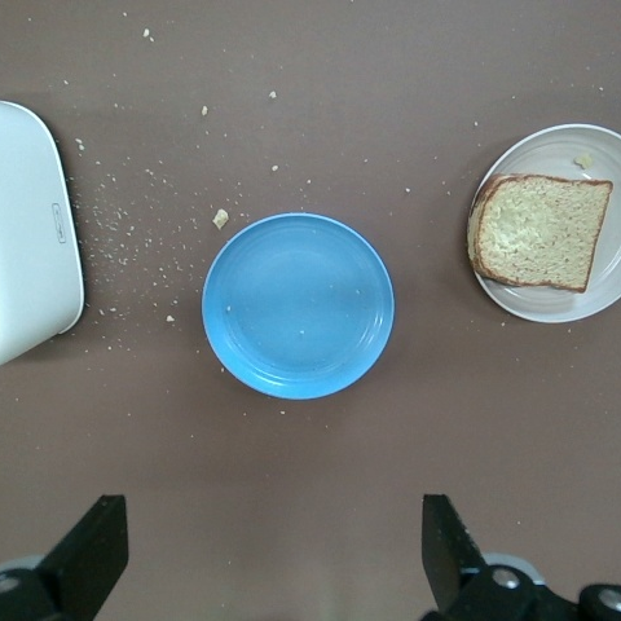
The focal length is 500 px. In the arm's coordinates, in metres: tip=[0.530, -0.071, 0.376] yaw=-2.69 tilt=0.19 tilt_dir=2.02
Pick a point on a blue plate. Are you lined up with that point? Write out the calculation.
Blue plate: at (296, 290)
Where the gripper would land: (297, 275)
Error right in the picture ~ -0.001 m
Error up in the picture ~ -0.016 m
Picture right, in the arm's axes = (cos(yaw), sin(yaw)) = (cos(-2.69), sin(-2.69)) = (-0.900, -0.436)
Picture up, in the arm's axes = (-sin(yaw), cos(yaw)) = (0.436, -0.900)
Move = error right * picture right + error up * picture up = -0.001 * (-0.900, -0.436) + (-0.016) * (0.436, -0.900) = (-0.006, 0.015) m
Target = tip + move = (0.530, -0.071) + (-0.006, 0.015) = (0.524, -0.056) m
Length of the move = sqrt((-0.006)**2 + 0.015**2) = 0.016 m
Lined up (within 0.02 m)? 0.016 < 0.02, so yes
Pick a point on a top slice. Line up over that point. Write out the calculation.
Top slice: at (534, 225)
Where the gripper would land: (297, 275)
Error right in the picture ~ 0.233 m
Error up in the picture ~ 0.049 m
Picture right, in the arm's axes = (cos(yaw), sin(yaw)) = (cos(-2.69), sin(-2.69)) = (-0.900, -0.436)
Picture up, in the arm's axes = (-sin(yaw), cos(yaw)) = (0.436, -0.900)
Move = error right * picture right + error up * picture up = 0.233 * (-0.900, -0.436) + 0.049 * (0.436, -0.900) = (-0.188, -0.146) m
Target = tip + move = (0.530, -0.071) + (-0.188, -0.146) = (0.342, -0.217) m
Length of the move = sqrt((-0.188)**2 + (-0.146)**2) = 0.238 m
Lined up already (within 0.02 m)? 0.238 >= 0.02, so no
